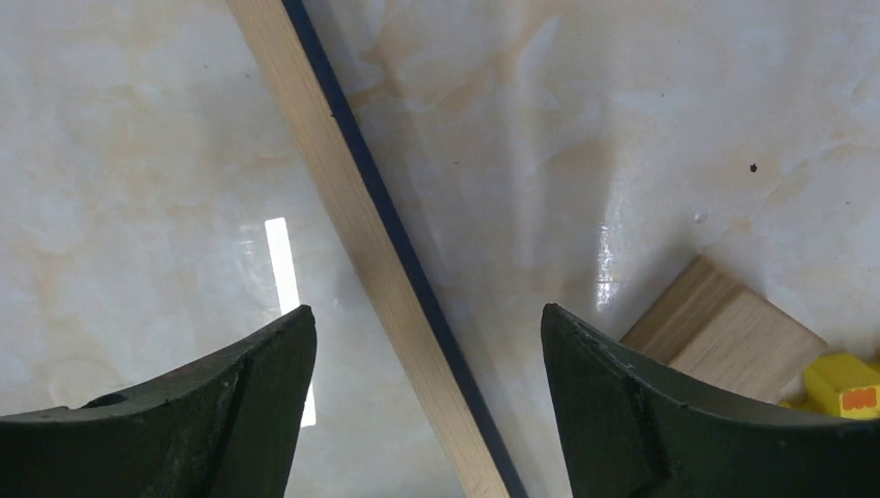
Is the yellow toy brick at (842, 381) positioned to the left or right of the gripper in this frame?
right
Is the small wooden block at (713, 331) positioned to the left or right of the gripper in this frame?
right
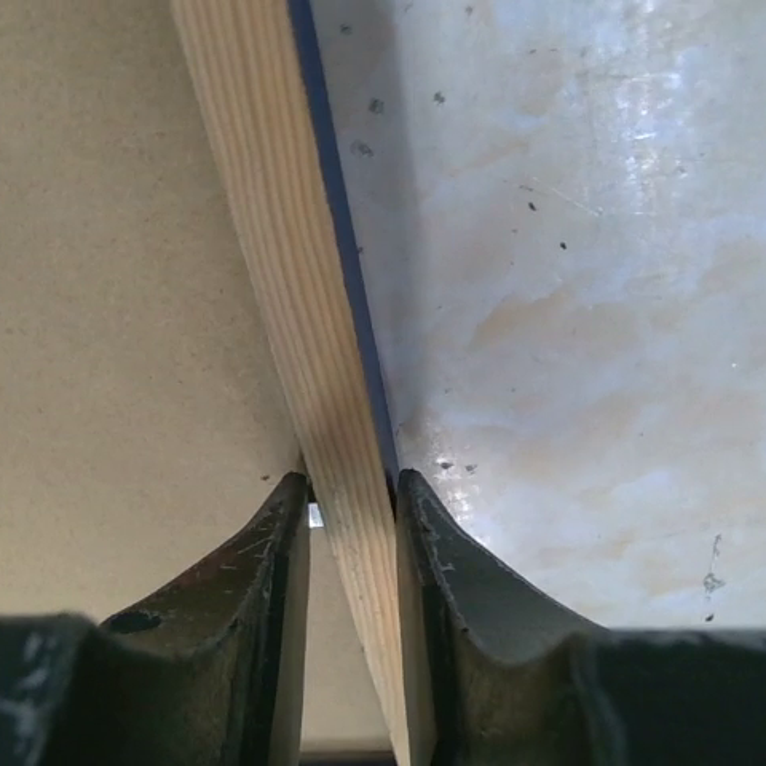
Is the wooden block positioned to the left or right of the gripper in this frame?
left
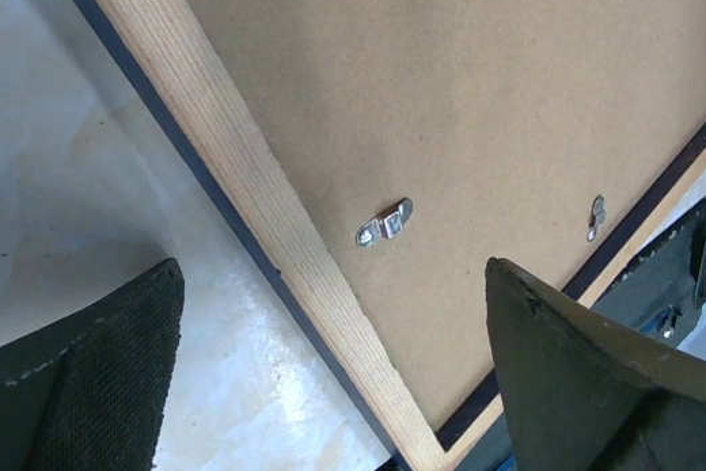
Is the board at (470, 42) positioned to the left or right of the gripper in this frame?
right
